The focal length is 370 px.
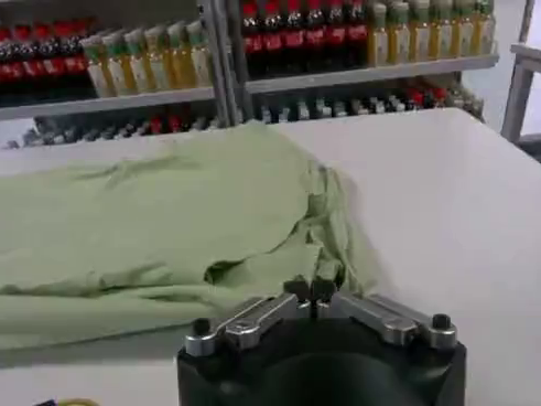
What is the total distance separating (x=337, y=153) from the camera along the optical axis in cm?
49.0

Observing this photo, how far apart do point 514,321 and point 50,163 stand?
635mm

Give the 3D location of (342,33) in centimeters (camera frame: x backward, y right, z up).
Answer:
(-122.1, 24.2, 56.9)

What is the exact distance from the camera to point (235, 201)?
398 millimetres

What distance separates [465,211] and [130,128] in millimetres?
1417

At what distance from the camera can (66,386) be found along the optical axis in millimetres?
227

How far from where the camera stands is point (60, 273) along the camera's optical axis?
322 mm

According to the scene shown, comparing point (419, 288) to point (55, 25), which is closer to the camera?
point (419, 288)

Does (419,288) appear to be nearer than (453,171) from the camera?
Yes

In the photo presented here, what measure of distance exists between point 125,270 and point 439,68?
127.3 cm

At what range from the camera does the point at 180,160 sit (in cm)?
51.1

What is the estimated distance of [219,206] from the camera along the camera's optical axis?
1.290 ft

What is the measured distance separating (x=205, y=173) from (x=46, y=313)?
0.830 feet

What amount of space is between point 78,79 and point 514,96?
147.6 centimetres

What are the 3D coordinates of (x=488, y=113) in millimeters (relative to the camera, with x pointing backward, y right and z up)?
(-1783, 1118, 461)

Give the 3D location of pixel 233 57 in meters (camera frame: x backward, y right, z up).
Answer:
(-1.277, -0.127, 0.497)

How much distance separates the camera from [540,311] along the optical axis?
0.22m

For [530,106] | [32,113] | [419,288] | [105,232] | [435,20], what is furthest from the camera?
[530,106]

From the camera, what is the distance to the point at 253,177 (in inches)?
17.47

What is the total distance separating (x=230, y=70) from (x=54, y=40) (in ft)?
2.01

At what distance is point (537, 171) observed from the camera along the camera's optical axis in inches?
14.99

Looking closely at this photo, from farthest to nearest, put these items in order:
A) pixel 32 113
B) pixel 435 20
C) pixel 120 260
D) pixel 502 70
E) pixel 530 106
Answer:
pixel 530 106
pixel 502 70
pixel 32 113
pixel 435 20
pixel 120 260

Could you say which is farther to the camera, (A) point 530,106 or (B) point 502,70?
(A) point 530,106
